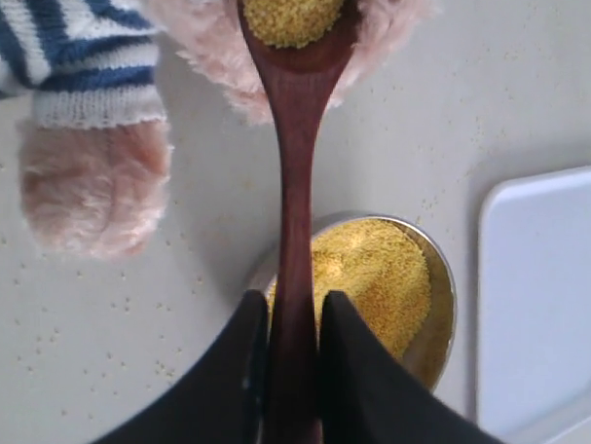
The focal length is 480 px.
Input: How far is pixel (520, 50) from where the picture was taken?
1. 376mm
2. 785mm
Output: 1
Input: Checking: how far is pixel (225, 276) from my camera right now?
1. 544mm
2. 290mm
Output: 2
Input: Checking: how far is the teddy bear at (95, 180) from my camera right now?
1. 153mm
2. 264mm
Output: 1
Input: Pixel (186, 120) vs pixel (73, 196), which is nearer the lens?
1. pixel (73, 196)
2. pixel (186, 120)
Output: 1
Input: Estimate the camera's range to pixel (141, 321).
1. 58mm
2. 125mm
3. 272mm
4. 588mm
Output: 3
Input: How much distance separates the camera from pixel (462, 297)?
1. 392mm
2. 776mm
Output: 1
